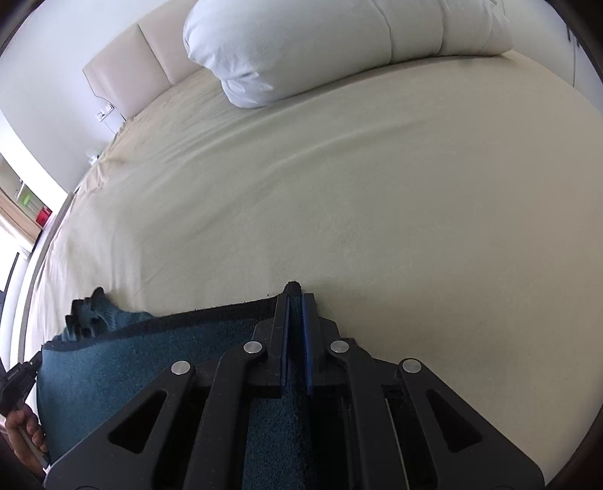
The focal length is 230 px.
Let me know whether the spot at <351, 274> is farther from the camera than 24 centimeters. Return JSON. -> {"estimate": false}
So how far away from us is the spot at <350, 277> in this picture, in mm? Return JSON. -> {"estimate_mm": 124}
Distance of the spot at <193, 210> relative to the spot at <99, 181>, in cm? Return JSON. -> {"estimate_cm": 48.4}
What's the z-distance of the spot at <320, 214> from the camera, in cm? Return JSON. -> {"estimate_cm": 15.2}
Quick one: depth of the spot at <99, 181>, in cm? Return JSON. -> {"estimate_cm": 42.5}
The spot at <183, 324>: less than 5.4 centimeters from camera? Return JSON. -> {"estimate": false}
